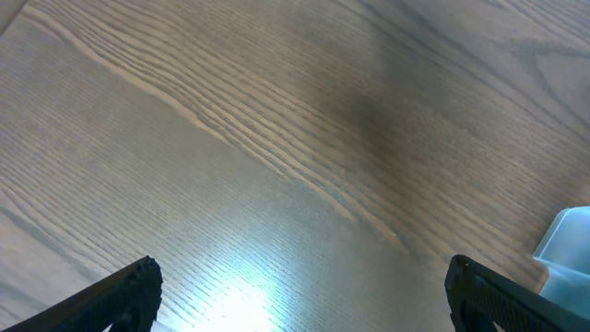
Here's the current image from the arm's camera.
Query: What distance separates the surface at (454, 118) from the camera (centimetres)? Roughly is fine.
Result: Around 32 cm.
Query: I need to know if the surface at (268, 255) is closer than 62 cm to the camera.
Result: yes
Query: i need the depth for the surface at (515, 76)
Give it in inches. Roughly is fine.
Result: Estimated at 13 in.
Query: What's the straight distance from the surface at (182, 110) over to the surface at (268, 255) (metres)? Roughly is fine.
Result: My estimate is 0.18 m.
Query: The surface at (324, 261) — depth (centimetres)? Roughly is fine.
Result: 30 cm or so.
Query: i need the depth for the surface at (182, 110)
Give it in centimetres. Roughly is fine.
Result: It's 32 cm away.
